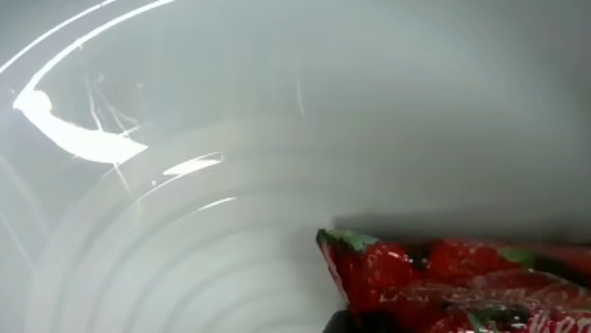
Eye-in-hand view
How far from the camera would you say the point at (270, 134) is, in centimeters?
8.9 cm
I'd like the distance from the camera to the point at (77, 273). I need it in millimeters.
104 mm
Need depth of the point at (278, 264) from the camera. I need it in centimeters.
9.7 cm
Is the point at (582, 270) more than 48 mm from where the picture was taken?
yes
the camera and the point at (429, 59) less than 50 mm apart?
no
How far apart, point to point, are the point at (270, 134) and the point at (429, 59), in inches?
1.2 in
